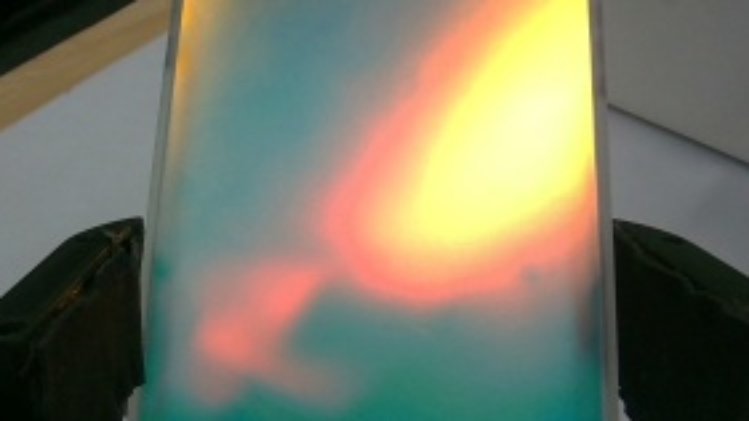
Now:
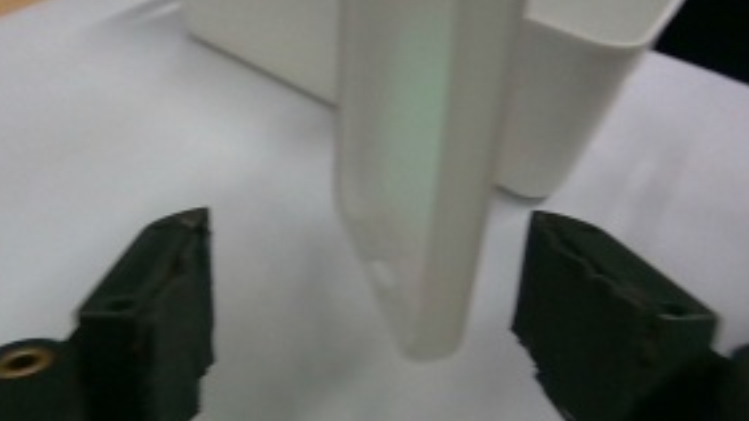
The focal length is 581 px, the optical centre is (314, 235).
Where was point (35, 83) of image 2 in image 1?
hidden
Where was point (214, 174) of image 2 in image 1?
hidden
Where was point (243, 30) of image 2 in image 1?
hidden
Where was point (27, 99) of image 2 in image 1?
hidden
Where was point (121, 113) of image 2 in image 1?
hidden
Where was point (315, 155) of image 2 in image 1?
hidden
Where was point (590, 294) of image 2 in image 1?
on the gripper
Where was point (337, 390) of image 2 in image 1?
hidden
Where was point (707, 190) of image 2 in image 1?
out of view
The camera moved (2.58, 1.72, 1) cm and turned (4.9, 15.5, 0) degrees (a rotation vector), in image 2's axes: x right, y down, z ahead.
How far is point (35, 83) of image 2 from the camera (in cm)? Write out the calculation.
Match in image 1: hidden, so can't triangulate
Depth ≈ 34.4 cm
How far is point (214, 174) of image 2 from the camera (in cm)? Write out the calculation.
Match in image 1: hidden, so can't triangulate
Depth ≈ 30.1 cm
